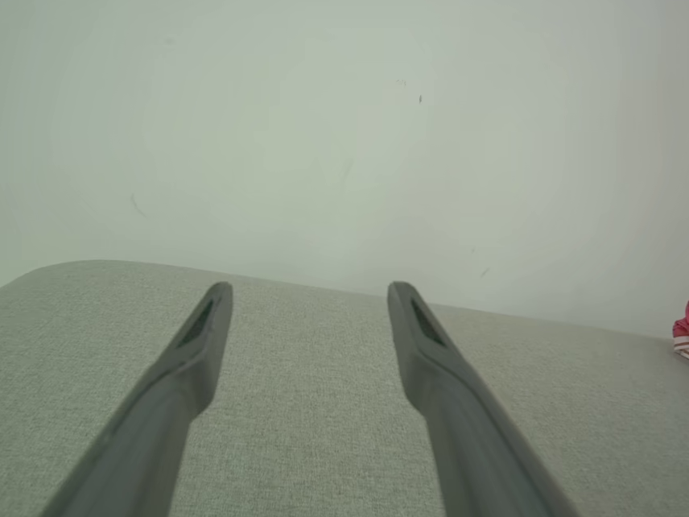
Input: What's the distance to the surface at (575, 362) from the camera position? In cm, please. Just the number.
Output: 40.6
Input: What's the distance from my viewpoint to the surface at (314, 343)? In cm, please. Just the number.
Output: 33.4
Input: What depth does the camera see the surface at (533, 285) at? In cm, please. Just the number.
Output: 65.5
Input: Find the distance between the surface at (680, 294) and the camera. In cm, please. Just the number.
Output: 68.9
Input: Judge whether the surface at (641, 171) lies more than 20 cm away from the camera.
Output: Yes.
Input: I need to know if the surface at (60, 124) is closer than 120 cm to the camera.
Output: Yes.
